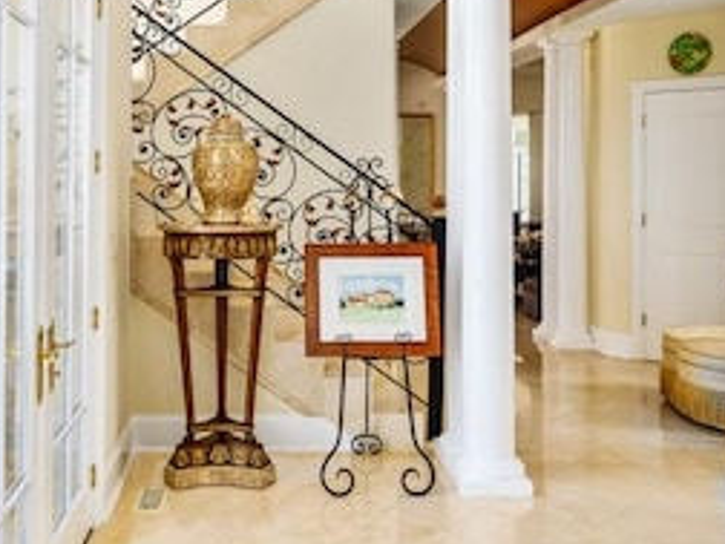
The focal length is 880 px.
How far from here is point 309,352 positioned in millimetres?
4217

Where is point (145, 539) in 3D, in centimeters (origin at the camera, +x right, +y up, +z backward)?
(-91, -109, -364)

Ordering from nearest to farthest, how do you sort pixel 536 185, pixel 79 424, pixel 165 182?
pixel 79 424
pixel 165 182
pixel 536 185

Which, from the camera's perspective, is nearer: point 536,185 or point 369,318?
point 369,318

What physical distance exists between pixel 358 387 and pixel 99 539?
180 centimetres

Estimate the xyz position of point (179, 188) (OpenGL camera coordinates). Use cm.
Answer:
(-112, 51, -522)

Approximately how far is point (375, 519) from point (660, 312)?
4.55m

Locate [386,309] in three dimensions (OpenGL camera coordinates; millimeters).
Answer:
(101, -170, -4300)

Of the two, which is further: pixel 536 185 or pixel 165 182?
pixel 536 185

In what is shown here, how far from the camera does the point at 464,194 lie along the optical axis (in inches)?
169

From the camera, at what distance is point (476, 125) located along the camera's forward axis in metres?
4.20

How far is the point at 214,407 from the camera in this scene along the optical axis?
487cm

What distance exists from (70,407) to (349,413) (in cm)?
194

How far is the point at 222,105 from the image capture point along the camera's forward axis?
5677mm

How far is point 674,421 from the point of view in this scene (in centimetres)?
580

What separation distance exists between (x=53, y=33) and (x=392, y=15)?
12.1 feet

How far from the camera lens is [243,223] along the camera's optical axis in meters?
4.33

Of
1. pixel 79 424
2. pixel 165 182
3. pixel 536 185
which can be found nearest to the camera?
pixel 79 424

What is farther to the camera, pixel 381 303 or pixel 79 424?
pixel 381 303

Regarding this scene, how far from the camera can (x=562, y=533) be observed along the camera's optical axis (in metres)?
3.89

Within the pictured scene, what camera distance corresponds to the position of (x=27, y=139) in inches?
102

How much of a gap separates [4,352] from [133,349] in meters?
2.40

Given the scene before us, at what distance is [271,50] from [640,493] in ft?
11.9
